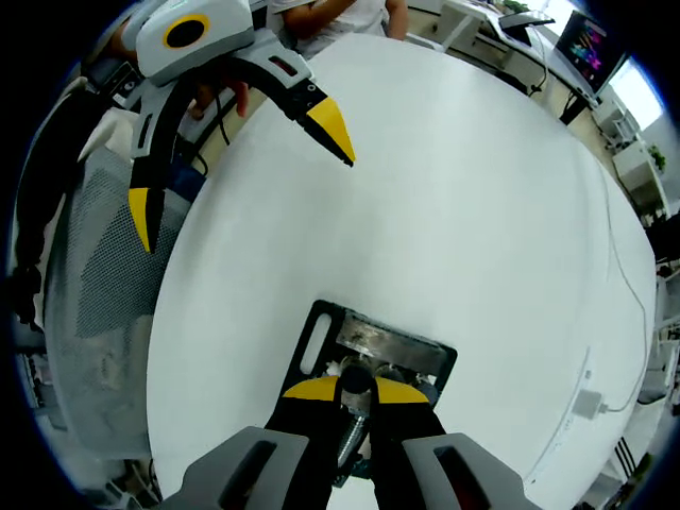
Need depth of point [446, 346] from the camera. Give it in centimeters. around 17.4 cm
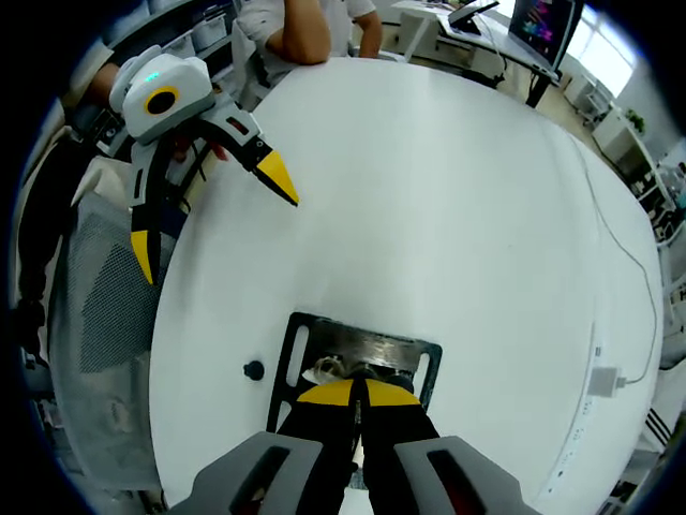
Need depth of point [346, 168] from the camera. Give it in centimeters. around 23.3 cm
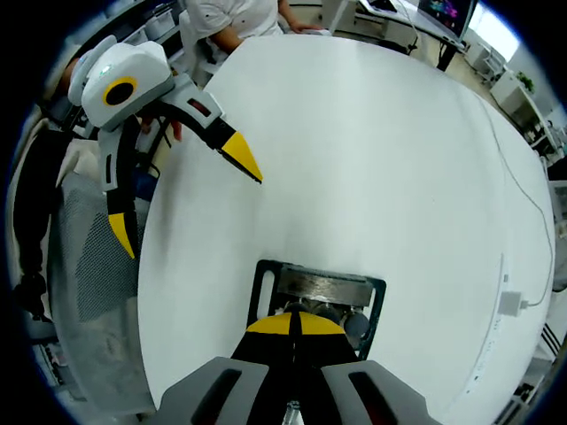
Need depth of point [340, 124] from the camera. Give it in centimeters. around 21.5 cm
